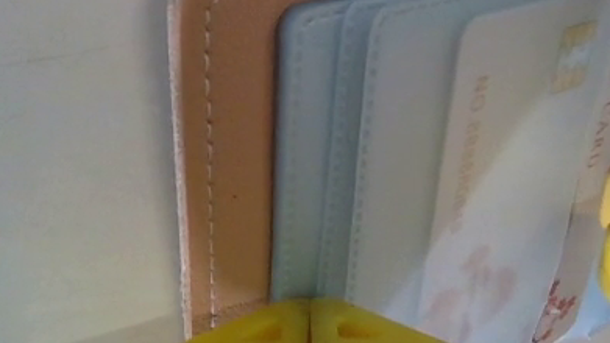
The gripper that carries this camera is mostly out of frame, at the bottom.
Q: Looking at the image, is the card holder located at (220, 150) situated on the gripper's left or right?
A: Left.
